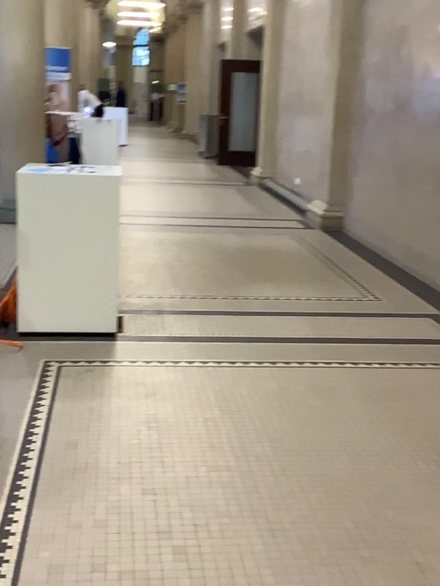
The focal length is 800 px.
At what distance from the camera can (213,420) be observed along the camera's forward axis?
380cm

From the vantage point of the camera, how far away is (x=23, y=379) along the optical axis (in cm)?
418

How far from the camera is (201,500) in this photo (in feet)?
10.0

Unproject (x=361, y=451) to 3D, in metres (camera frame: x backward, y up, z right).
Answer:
(-3.56, -0.69, 0.61)

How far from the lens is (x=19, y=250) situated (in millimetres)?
4790

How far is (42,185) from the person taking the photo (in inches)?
183

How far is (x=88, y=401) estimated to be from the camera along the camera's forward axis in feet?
12.9

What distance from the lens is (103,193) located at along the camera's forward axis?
185 inches

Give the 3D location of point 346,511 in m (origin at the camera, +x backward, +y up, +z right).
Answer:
(-3.03, -0.81, 0.46)

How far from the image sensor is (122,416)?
379 centimetres

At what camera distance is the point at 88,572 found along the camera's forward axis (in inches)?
101

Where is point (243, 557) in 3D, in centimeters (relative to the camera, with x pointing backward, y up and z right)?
(-270, -87, 8)
